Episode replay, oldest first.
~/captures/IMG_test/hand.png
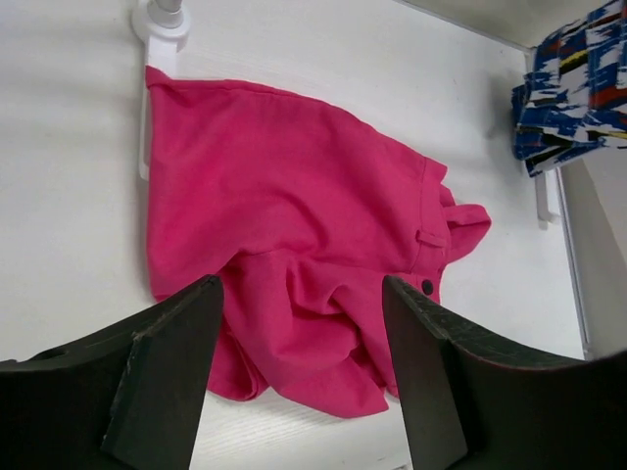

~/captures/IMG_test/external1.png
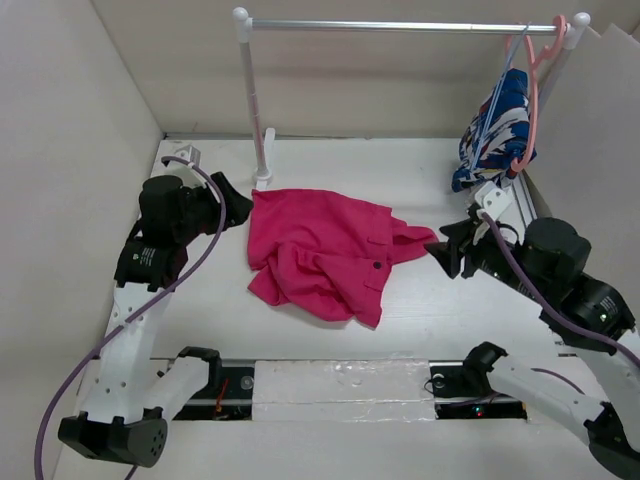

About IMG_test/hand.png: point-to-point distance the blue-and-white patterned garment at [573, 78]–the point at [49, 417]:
73 centimetres
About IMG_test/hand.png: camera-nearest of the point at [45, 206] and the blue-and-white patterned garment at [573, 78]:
the point at [45, 206]
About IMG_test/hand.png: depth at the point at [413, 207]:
50 centimetres
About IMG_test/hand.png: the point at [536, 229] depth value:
71 centimetres
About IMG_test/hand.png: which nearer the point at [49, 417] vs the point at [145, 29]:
the point at [49, 417]
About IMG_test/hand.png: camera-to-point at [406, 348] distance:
11 centimetres
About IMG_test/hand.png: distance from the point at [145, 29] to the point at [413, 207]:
37 centimetres
